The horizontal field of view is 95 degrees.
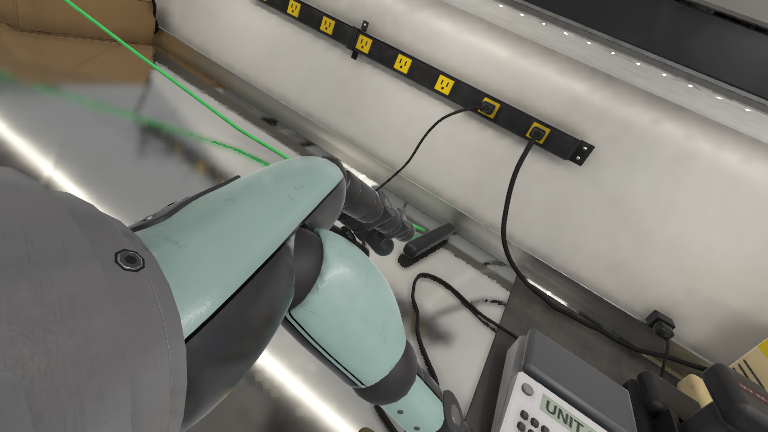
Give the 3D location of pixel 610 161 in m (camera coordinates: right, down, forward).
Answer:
(0.373, -0.090, 0.581)

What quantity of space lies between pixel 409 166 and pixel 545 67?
0.991 ft

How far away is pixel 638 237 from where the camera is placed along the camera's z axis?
59.2 centimetres

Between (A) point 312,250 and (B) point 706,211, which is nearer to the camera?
(A) point 312,250

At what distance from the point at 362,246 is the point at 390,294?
0.122 m

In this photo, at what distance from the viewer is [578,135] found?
0.591 m

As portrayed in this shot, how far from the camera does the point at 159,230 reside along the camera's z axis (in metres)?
0.069

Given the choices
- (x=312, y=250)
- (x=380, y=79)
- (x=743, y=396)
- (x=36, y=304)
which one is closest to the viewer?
(x=36, y=304)

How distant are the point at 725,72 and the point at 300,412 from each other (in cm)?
44.3

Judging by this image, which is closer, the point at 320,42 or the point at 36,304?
the point at 36,304

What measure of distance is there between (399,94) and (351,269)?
67.2 cm

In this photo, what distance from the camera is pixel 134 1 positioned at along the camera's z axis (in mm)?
852

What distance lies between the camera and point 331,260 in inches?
3.52

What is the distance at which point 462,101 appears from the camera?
631 mm

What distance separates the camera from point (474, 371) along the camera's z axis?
0.422 meters

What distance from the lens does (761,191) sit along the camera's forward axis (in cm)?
50.8

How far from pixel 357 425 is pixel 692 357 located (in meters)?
0.616

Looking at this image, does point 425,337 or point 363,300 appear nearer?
point 363,300

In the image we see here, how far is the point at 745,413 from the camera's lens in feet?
1.101

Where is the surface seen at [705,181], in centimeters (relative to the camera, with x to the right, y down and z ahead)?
(48.7, -5.2, 53.3)

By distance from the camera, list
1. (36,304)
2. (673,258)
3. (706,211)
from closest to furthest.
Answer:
(36,304) → (706,211) → (673,258)

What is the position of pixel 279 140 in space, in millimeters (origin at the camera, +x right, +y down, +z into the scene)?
(-226, -163, 761)

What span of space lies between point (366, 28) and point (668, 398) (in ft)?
2.506
